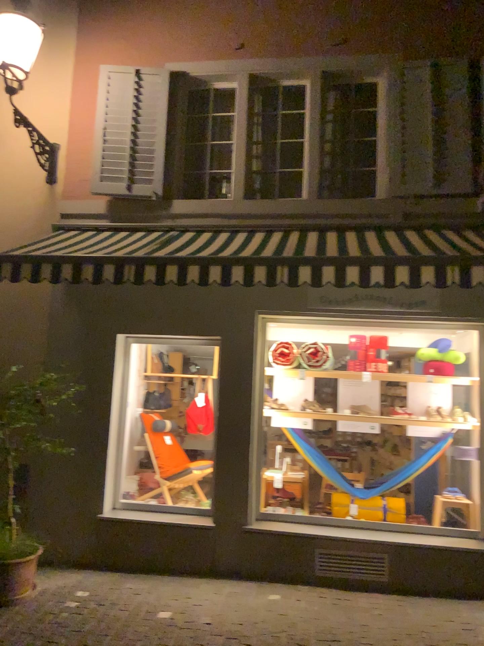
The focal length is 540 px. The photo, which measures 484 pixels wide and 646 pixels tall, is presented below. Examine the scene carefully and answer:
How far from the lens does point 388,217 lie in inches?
187

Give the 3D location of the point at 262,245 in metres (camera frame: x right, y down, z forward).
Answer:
(0.17, -0.57, 4.28)

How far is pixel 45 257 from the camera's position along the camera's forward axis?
4.24m

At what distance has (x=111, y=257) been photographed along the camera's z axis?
165 inches

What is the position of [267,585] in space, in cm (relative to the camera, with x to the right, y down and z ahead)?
(23, 237, 473)

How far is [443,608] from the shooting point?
4.30 m

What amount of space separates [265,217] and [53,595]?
364 cm

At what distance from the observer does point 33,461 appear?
462cm

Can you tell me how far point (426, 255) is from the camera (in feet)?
12.7

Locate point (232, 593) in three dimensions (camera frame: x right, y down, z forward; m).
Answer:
(-0.08, 2.29, 4.44)

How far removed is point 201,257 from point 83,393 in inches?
71.5

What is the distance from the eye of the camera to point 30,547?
428cm

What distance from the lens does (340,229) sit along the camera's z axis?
4488 mm

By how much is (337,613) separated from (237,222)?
3281 millimetres

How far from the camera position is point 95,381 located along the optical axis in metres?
4.98
